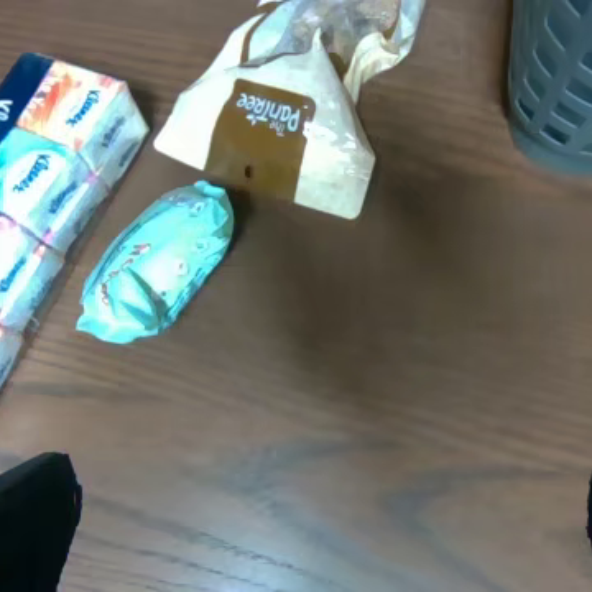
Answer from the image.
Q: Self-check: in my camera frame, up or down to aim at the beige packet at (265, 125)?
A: To point right at the beige packet at (265, 125), the image-frame shift for the gripper is up.
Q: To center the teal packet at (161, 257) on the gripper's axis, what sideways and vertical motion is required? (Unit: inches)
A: In the gripper's own frame, pointing the fingers straight at the teal packet at (161, 257) calls for a shift of 3.9 inches to the left and 1.7 inches down.
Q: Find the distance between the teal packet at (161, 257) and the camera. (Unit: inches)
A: The range from the camera to the teal packet at (161, 257) is 12.1 inches.
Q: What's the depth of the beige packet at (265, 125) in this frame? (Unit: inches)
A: The beige packet at (265, 125) sits 13.6 inches from the camera.
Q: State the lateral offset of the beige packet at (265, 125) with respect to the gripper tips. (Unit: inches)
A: The lateral offset of the beige packet at (265, 125) from the gripper fingertips is 1.7 inches to the left.
